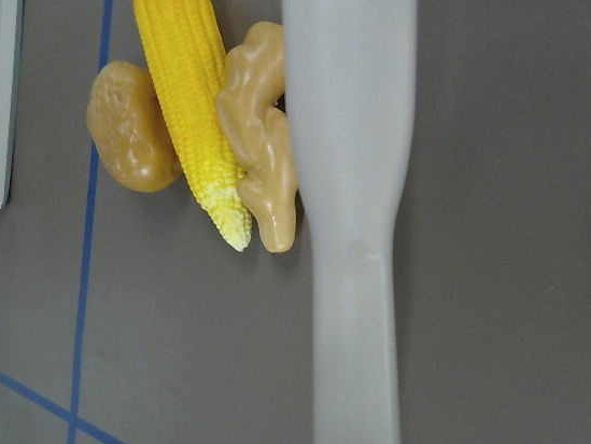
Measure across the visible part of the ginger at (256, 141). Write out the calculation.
True size ≈ 12.2 cm
Edges: (246, 34), (266, 247)
Size in pixels = √((266 − 246)² + (247 − 34)²) = 214 px
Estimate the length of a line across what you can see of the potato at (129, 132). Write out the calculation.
True size ≈ 8.8 cm
Edges: (106, 65), (150, 192)
Size in pixels = √((150 − 106)² + (192 − 65)²) = 134 px
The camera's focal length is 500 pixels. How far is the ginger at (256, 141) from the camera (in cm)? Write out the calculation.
Distance from the camera = focal length × true size / size in pixels = 500 × 12.2 / 214 = 28.5 cm
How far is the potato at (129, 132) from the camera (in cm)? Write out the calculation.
Distance from the camera = focal length × true size / size in pixels = 500 × 8.8 / 134 = 32.8 cm
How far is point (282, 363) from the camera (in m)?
0.322
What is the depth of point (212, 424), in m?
0.355
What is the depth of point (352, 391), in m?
0.130
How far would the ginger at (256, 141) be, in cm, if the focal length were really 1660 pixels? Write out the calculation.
Distance from the camera = focal length × true size / size in pixels = 1660 × 12.2 / 214 = 94.6 cm
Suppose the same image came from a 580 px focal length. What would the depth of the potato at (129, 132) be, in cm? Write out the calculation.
Distance from the camera = focal length × true size / size in pixels = 580 × 8.8 / 134 = 38.1 cm
